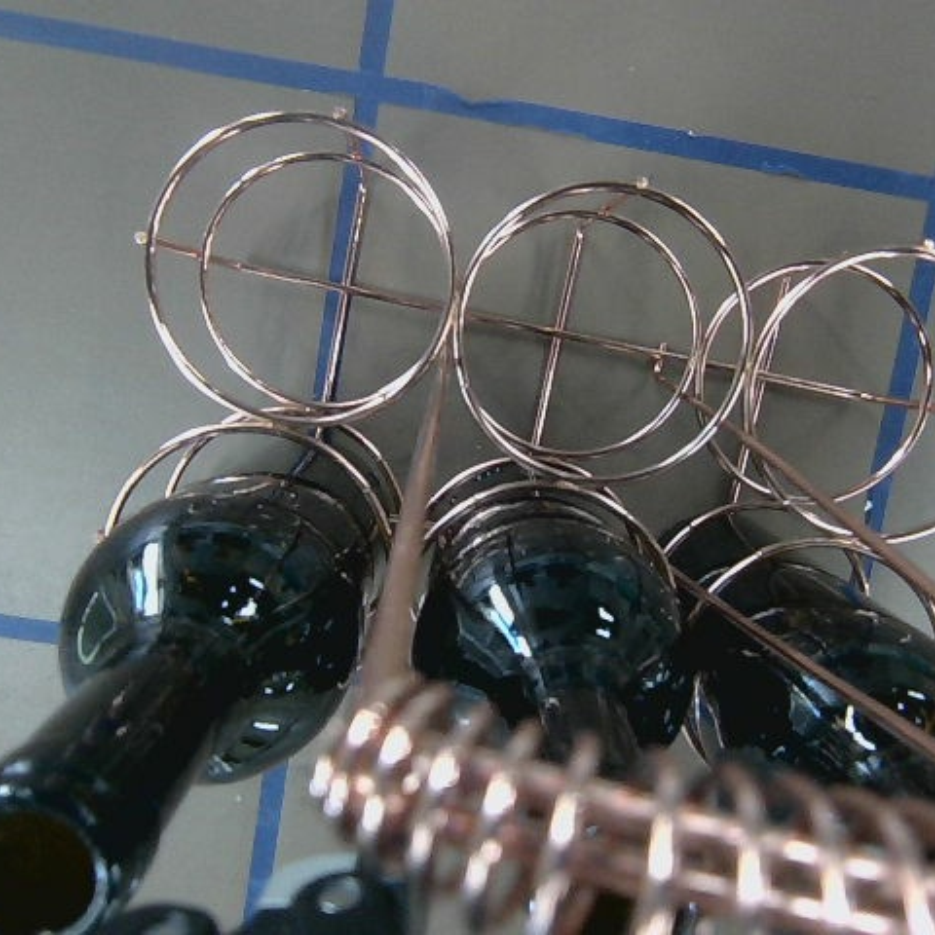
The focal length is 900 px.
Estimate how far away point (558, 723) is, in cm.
16.3
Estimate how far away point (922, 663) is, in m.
0.223
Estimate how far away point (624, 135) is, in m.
0.358
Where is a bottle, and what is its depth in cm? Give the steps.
Position in the image: (215, 614)
Edges: (59, 647), (276, 760)
Apparent size = sqrt((276 - 59)^2 + (760 - 647)^2) = 245 px
True size: about 5.8 cm
Distance from the camera = focal length * true size / apparent size = 900 * 5.8 / 245 = 21.3 cm
